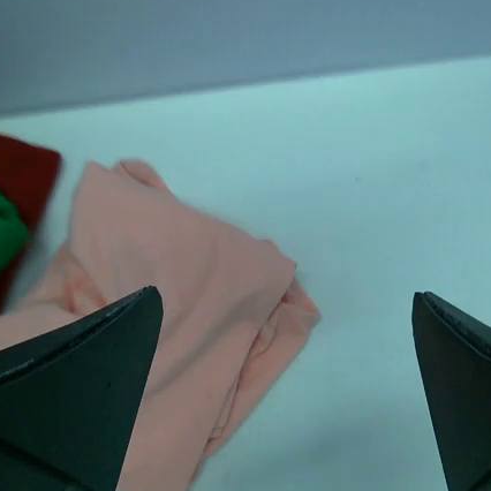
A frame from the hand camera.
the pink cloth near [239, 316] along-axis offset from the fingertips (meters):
0.112
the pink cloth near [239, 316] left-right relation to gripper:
left
